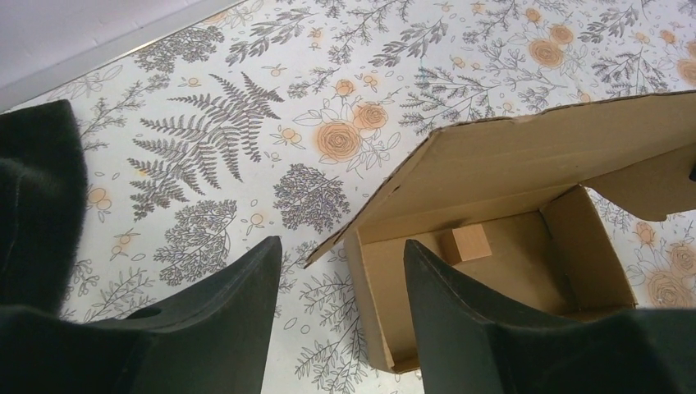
**will need to grip the small wooden block, how wide is it**
about 3.3 cm

**Figure out whether the box near x=499, y=172 or the small wooden block is nearer the camera.**
the box

